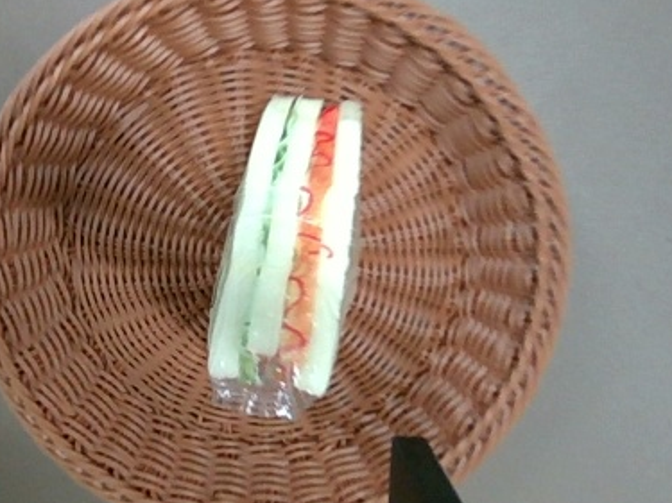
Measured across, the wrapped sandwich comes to 54 millimeters.
